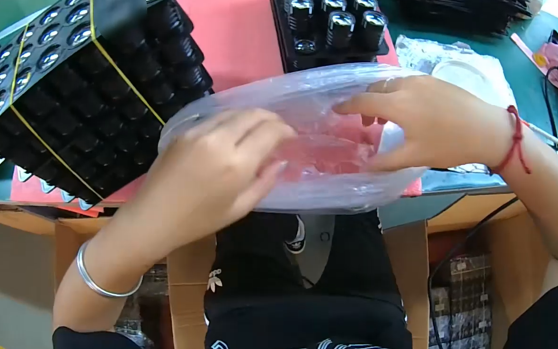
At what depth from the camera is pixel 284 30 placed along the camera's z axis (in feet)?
0.84

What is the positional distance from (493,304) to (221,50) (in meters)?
1.16

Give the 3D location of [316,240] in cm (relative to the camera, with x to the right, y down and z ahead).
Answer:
(14.2, 24.6, 107.1)

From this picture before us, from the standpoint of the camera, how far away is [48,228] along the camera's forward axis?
0.67 metres

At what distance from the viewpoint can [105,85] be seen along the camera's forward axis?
0.18 metres

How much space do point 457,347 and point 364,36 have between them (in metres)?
1.03

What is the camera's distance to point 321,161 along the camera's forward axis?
11.00 inches

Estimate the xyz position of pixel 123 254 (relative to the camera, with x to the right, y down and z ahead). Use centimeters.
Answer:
(-11.1, 5.8, 18.3)

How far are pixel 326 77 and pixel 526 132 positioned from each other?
0.566 feet

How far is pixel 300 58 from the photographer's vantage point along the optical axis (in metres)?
0.26

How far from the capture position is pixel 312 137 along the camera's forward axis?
0.28 meters

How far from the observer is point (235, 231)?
0.59 metres

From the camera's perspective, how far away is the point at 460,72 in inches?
12.27

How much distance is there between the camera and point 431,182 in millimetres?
284

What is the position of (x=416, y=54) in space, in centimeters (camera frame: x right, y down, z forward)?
(18.7, -16.1, 34.1)
